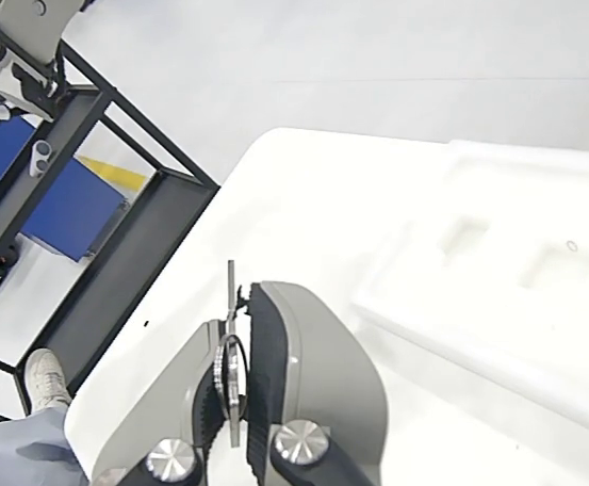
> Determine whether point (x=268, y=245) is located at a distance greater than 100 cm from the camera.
No.
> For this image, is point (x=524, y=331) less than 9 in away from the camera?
No.
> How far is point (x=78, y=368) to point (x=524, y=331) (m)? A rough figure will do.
1.08 m.
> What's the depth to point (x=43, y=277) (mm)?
2609 mm.
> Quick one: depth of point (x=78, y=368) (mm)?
1187 mm.
